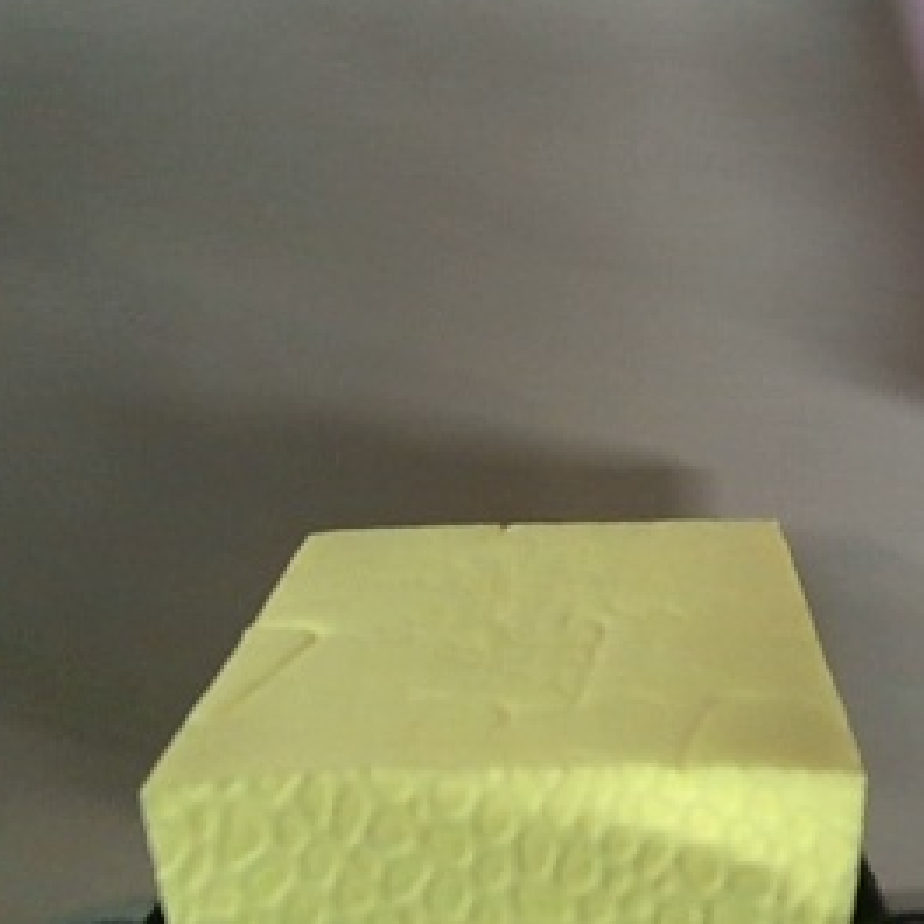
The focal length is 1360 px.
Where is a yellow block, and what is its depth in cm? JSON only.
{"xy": [502, 817], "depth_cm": 10.9}
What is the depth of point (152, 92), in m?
0.188
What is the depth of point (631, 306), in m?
0.190
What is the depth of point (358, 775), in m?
0.108
